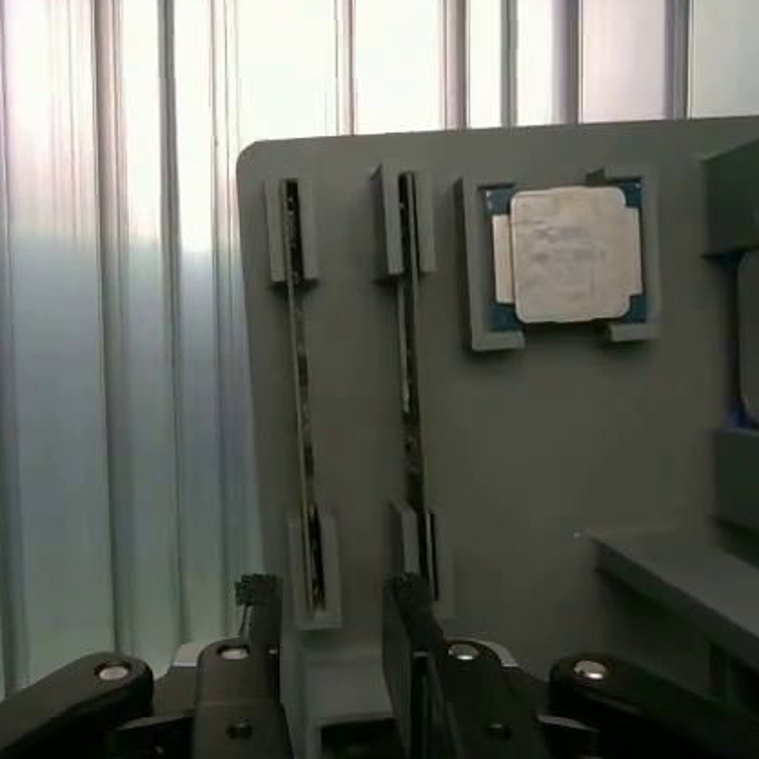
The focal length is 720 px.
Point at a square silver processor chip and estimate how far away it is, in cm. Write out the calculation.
Location: (565, 242)
Edges: (495, 257), (640, 252)
Size in pixels = sqrt((640 - 495)**2 + (257 - 252)**2) = 145 px
Physical size ~ 4.8 cm
Depth = focal length * physical size / size in pixels = 720 * 4.8 / 145 = 23.8 cm
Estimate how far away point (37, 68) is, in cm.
24.3
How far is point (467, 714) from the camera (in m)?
0.088
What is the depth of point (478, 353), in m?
0.243
